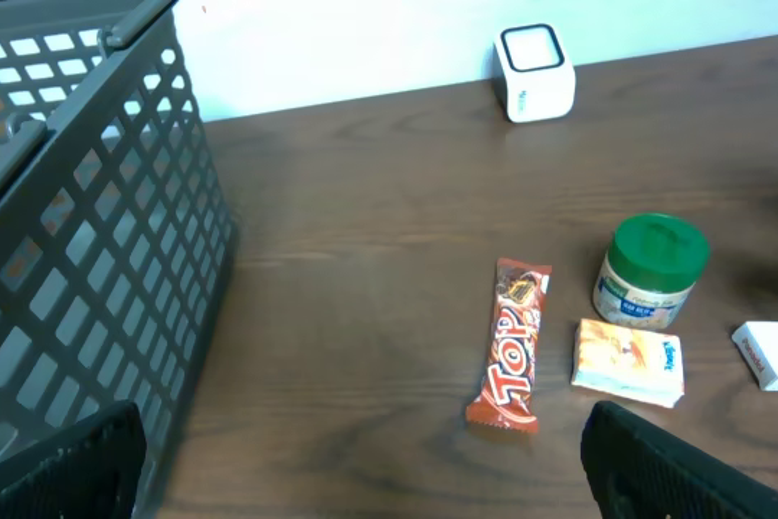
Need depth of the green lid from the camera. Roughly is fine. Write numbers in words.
Three hundred fifty-nine millimetres
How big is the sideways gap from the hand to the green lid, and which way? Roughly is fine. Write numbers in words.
Right by two hundred thirty-two millimetres
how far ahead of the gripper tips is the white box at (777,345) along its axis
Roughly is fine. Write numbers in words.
Two hundred twenty-eight millimetres
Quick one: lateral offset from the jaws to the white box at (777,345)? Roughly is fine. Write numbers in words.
Right by three hundred twenty-nine millimetres
